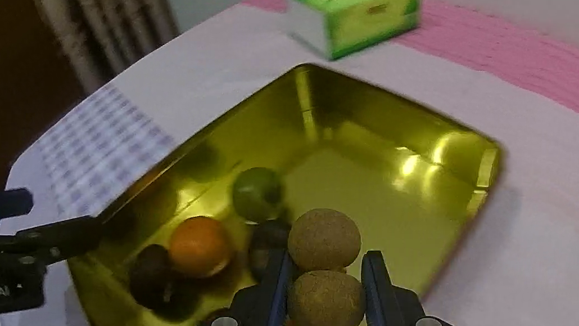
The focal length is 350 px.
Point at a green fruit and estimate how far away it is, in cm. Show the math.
Location: (258, 188)
Edge pixels: (232, 192), (282, 196)
Size in pixels = √((282 − 232)² + (196 − 192)²) = 50 px
Actual size ≈ 3.2 cm
Depth = focal length × actual size ÷ size in pixels = 350 × 3.2 ÷ 50 = 22.4 cm
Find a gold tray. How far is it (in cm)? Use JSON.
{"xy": [411, 173], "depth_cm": 24.1}
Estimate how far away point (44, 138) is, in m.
0.357
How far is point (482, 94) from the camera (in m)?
0.293
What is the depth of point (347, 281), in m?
0.103
